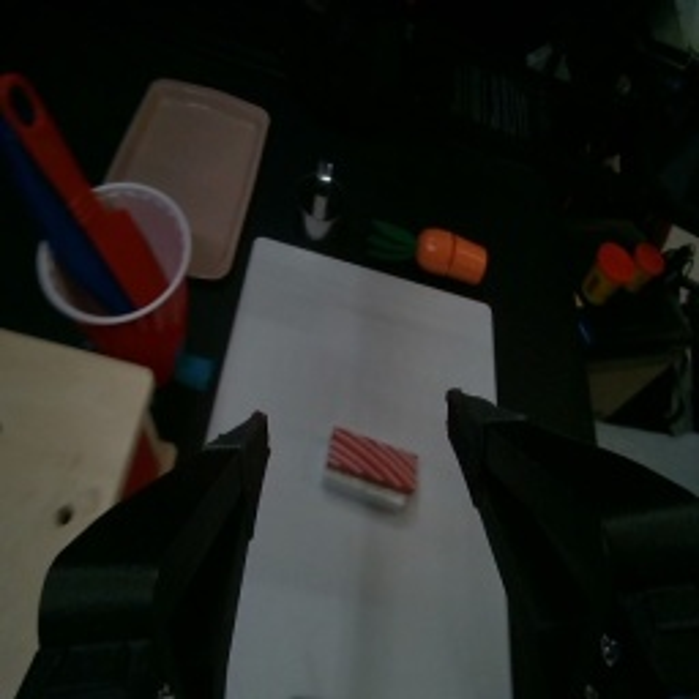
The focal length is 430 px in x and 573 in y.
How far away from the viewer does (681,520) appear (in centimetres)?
7.3

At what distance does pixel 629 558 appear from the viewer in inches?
2.81

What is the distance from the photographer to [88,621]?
69 mm

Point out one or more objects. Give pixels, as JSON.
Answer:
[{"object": "white cutting board", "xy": [342, 533]}, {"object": "small red-and-white block", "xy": [375, 462]}]
